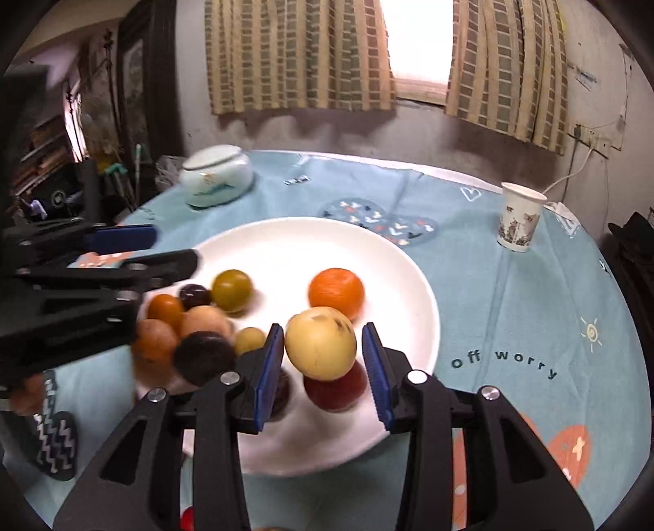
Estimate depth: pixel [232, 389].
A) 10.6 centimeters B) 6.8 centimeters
B)

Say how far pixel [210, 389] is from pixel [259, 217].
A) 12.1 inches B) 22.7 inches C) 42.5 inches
A)

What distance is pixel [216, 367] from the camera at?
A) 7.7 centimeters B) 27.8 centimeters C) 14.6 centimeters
C)

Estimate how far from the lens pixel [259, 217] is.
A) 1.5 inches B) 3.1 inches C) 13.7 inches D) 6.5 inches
C)

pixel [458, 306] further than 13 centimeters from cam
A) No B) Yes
B)

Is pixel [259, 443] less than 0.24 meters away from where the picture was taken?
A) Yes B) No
A)

